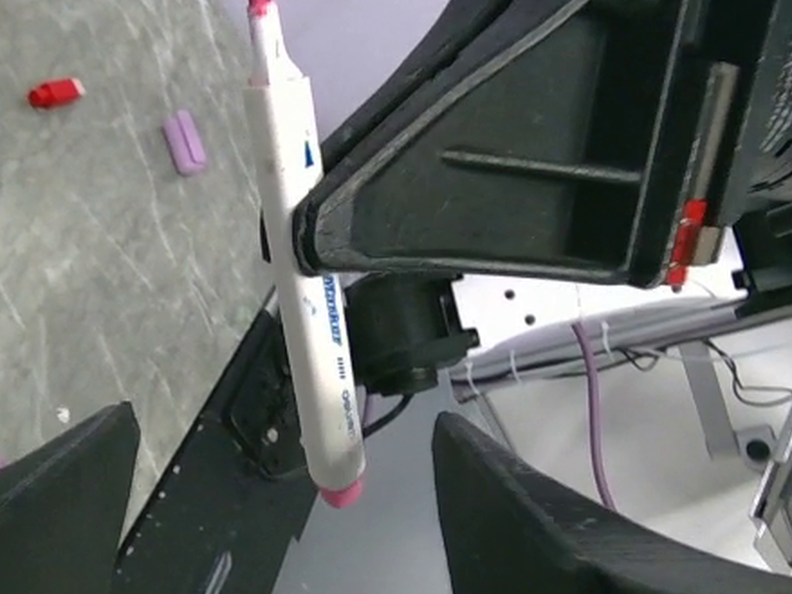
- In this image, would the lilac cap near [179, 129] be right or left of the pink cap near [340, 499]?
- Left
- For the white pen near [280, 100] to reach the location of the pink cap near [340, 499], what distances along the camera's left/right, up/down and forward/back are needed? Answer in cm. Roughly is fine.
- 1 centimetre to the right, 8 centimetres down, 3 centimetres forward
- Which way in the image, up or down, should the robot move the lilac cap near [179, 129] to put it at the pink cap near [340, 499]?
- Down
